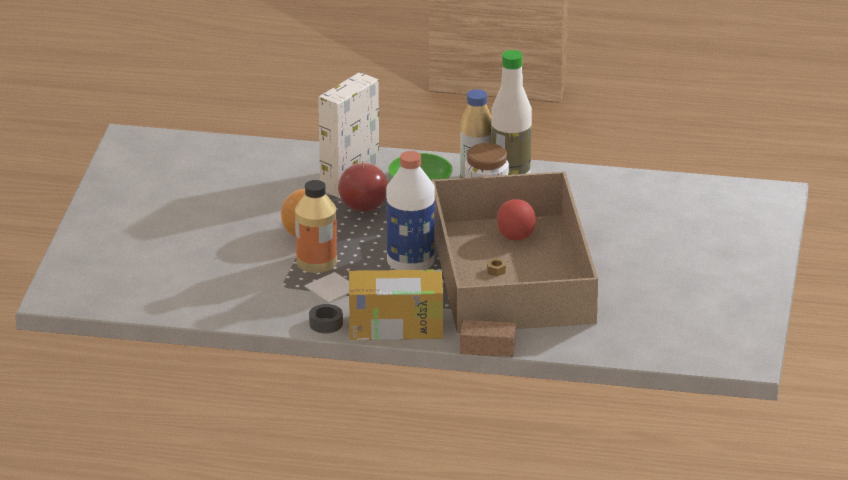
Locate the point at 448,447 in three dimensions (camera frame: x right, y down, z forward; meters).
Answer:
(0.044, 0.372, 6.349)

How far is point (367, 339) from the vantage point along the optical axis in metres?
4.983

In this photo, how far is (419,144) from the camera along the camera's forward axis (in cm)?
727.0

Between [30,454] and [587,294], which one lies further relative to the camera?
[30,454]

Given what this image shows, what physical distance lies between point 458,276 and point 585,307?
0.716ft

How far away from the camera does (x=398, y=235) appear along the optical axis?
510.8 cm

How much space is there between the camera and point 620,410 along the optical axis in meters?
6.449

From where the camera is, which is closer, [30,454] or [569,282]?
[569,282]

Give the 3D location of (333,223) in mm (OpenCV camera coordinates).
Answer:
(-131, -24, 5108)

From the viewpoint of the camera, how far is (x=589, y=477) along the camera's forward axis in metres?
6.270

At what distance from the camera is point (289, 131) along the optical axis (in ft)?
24.002

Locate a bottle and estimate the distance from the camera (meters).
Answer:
(513, 115), 5.237 meters

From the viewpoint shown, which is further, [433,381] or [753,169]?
[753,169]

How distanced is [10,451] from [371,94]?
54.19 inches

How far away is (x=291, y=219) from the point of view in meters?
5.174

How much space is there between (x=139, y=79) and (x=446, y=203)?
2.377 metres

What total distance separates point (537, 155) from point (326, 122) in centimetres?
200.8

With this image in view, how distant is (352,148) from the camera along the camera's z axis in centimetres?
529.7
